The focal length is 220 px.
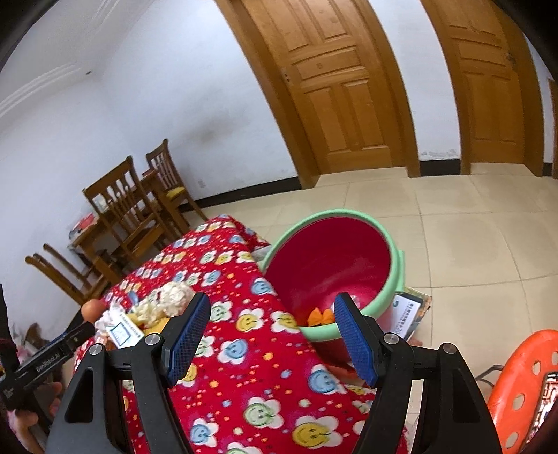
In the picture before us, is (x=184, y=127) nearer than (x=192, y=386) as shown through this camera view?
No

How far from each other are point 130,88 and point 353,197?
263.6 cm

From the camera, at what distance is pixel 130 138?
7.009ft

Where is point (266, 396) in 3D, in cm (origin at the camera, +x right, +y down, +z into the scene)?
(-0.7, 15.1, 16.7)

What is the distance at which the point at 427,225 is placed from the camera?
36.59 inches

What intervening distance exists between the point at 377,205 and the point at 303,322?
40.67 inches

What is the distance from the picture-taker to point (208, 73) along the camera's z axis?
1329 millimetres

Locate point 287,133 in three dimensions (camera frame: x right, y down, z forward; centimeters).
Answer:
(10.3, -80.4, 150.6)

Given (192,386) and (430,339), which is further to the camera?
(430,339)

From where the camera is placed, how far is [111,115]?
1906mm

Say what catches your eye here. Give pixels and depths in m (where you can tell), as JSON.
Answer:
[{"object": "red bucket", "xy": [394, 276], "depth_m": 0.254}, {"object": "printed paper", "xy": [412, 313], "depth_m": 0.408}, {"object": "orange stool", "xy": [516, 388]}]

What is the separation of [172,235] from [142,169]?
1703mm

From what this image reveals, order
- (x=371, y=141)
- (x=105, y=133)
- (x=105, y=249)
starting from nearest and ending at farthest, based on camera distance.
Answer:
(x=371, y=141) → (x=105, y=249) → (x=105, y=133)

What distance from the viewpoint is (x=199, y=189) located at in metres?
2.323

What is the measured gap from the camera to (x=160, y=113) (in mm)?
1753

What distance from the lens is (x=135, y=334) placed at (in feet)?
0.836

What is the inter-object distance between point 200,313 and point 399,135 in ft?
5.874

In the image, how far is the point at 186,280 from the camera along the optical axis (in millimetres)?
380
